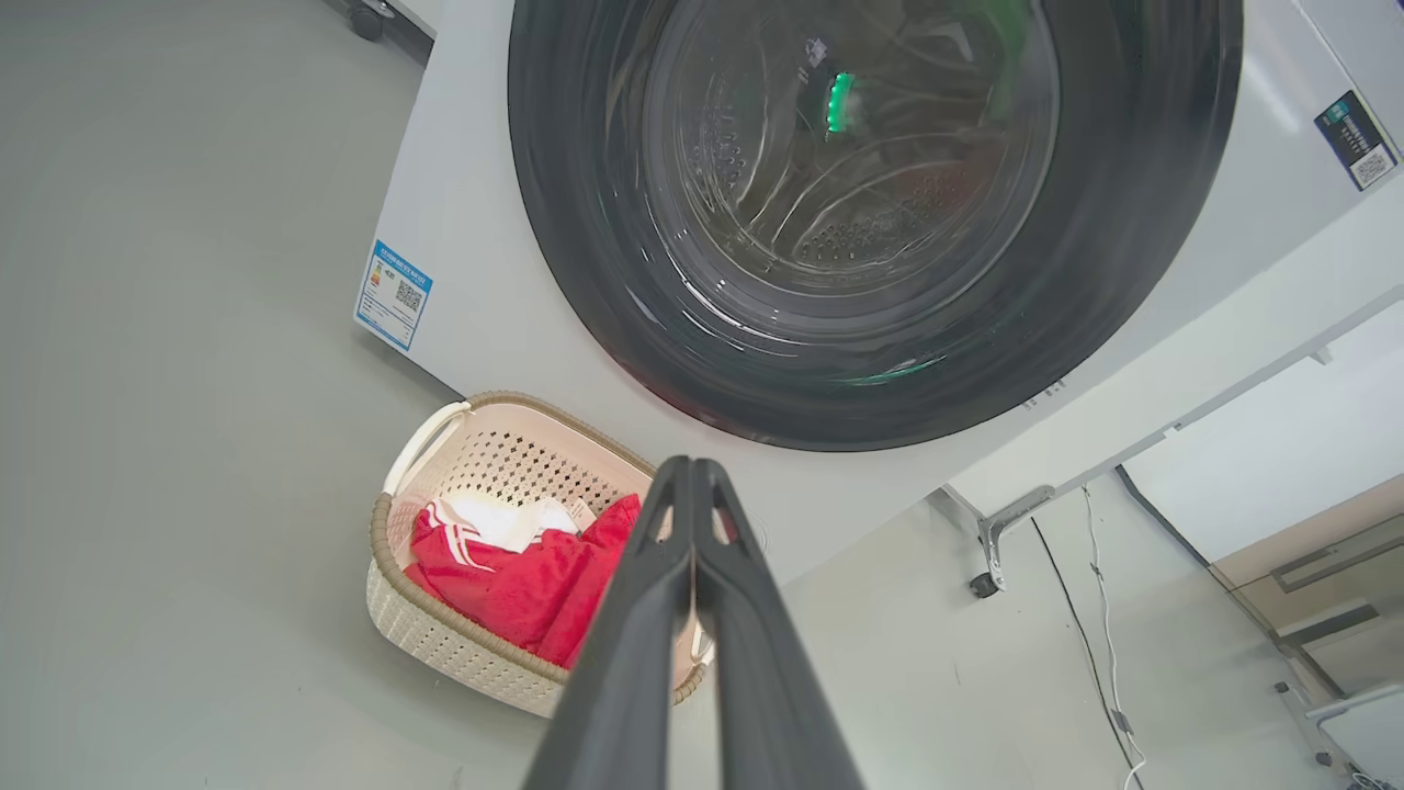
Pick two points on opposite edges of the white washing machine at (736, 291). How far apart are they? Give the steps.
Actual size: about 74.5 cm
Opposite edges: (359, 291), (1234, 291)
Apparent size = 1234 - 359 = 875 px
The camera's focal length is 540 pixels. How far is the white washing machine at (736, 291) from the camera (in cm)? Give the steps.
Depth = focal length * actual size / apparent size = 540 * 74.5 / 875 = 46.0 cm
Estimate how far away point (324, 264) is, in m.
0.602
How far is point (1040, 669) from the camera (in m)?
1.043
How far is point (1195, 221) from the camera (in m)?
0.315
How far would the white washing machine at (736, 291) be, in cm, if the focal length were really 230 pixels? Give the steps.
Depth = focal length * actual size / apparent size = 230 * 74.5 / 875 = 19.6 cm
